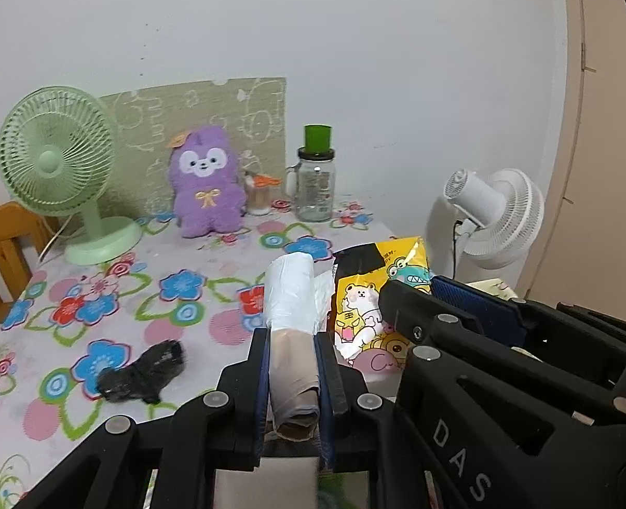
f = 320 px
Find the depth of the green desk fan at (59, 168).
~0.346 m.
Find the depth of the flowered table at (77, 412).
~0.239 m.
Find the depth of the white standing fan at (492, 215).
~0.727 m.
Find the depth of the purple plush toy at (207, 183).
~0.551 m.
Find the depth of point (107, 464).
~0.045 m.
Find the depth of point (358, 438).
~0.066 m.
